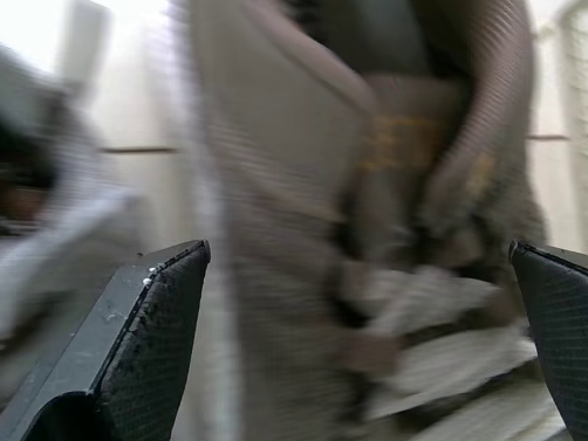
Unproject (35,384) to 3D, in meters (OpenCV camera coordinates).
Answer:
(-0.032, 0.020, 0.058)

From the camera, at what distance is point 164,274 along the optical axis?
7.7 cm

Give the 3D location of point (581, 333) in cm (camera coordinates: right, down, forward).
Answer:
(4.8, 1.9, 7.4)

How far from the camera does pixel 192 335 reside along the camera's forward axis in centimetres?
8.9

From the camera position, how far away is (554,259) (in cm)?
8.2

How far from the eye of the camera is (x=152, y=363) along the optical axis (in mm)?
71

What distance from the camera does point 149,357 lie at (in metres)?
0.069

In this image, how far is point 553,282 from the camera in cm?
8.2

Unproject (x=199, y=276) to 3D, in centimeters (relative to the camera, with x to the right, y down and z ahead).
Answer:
(-1.9, 1.1, 9.3)

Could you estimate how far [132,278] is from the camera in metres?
0.075

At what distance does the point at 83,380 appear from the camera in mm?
57

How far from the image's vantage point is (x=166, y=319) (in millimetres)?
76
